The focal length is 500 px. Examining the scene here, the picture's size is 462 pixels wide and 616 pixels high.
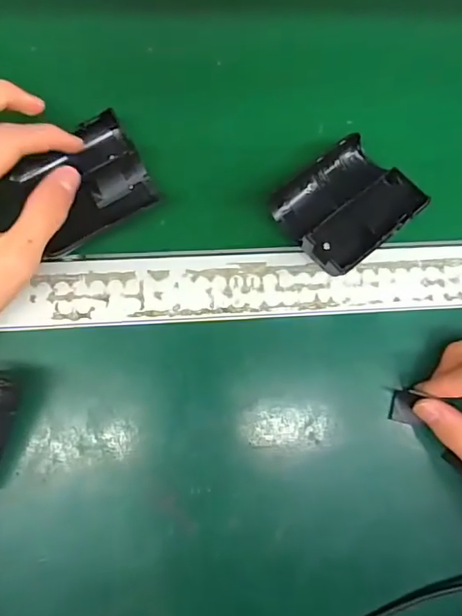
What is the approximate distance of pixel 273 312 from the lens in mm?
324

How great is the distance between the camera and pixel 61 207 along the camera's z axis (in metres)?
0.272

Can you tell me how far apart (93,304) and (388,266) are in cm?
19.4

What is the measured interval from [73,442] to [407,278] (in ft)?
0.776

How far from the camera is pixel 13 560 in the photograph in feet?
0.949

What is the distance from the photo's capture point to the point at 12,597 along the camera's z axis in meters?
0.287

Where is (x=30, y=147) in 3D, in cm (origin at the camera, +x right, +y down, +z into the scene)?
(-10.9, -8.8, 26.3)

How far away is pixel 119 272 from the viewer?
31.6 cm

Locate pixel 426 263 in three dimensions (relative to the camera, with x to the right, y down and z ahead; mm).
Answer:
(130, -31, 340)

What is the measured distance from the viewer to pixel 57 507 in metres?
0.291

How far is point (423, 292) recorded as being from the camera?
0.337m

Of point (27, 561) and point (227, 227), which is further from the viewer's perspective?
point (227, 227)

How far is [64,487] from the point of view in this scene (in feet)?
0.962

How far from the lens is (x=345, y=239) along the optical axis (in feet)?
1.055

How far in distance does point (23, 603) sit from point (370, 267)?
289 mm

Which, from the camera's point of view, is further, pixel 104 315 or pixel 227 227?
pixel 227 227

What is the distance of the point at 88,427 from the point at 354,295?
18.6cm

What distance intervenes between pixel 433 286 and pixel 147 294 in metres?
0.189

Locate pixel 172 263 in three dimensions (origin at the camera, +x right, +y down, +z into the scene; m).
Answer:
(-0.038, -0.030, 0.320)

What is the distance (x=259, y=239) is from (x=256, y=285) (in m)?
0.036
